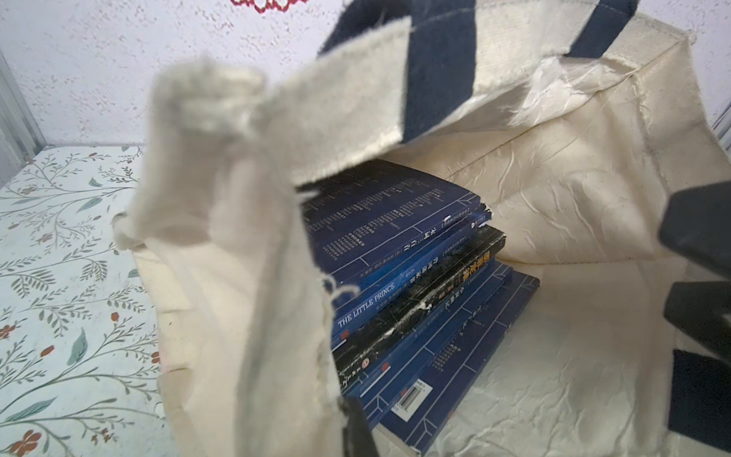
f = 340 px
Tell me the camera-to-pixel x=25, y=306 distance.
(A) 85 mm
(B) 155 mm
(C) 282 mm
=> (C)
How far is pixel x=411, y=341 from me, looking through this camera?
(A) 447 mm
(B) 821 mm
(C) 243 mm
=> (C)
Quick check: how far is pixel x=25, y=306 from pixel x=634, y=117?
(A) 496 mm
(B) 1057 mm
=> (A)
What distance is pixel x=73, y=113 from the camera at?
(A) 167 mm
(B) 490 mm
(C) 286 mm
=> (B)
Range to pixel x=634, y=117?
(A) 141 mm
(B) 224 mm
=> (B)
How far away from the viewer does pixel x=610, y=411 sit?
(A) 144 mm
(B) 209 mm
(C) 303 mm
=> (B)
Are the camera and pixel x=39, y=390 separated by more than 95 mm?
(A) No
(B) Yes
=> (B)
